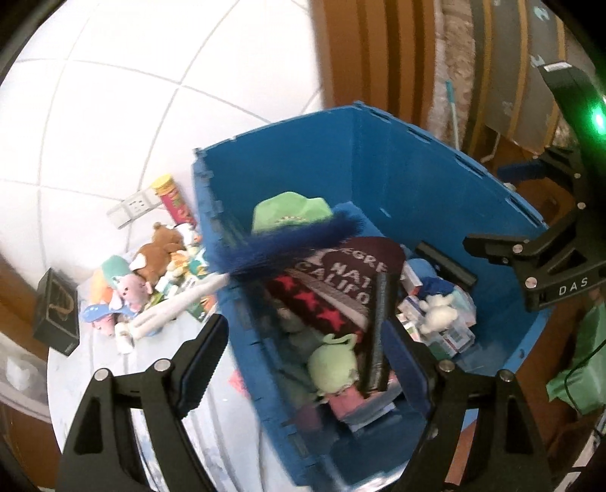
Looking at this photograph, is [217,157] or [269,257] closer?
[269,257]

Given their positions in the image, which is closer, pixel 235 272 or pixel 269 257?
pixel 235 272

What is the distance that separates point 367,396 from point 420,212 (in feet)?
1.196

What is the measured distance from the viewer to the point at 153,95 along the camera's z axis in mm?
444

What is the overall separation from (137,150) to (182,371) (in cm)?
74.7

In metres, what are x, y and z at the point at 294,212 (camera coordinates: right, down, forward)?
(-0.016, -0.095, 0.504)

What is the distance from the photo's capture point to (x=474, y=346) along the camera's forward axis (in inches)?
11.08

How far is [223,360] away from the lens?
44.6cm

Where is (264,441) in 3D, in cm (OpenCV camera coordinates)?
(-7.1, 35.2, 33.2)

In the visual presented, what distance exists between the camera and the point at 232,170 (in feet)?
1.561

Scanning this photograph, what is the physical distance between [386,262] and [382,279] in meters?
0.040

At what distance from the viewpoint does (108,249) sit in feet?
2.199

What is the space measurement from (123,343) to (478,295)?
81.2 cm

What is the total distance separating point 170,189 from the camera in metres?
0.579

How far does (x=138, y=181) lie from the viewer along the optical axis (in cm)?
59.6

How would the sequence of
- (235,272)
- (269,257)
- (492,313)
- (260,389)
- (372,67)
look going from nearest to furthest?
(260,389) → (235,272) → (269,257) → (492,313) → (372,67)

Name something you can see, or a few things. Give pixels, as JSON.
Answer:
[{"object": "pale bench", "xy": [114, 363]}, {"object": "black gift bag", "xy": [57, 314]}]

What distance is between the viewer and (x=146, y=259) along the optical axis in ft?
1.721
